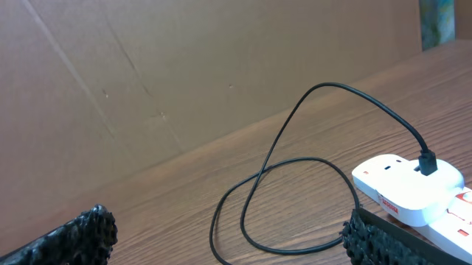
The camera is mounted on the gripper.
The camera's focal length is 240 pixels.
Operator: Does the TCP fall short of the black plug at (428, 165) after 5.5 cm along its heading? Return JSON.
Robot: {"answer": true}
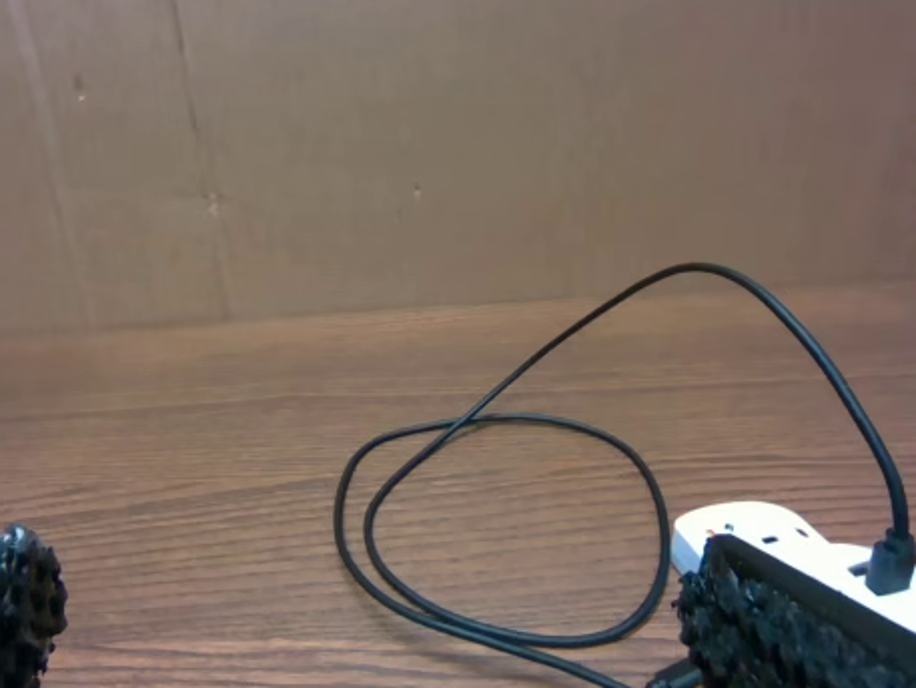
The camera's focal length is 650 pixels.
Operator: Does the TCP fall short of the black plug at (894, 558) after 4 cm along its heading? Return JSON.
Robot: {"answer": true}
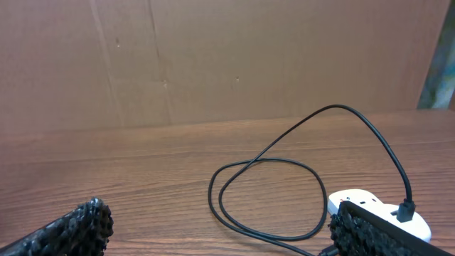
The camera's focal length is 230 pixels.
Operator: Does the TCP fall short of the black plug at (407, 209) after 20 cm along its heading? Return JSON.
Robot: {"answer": false}
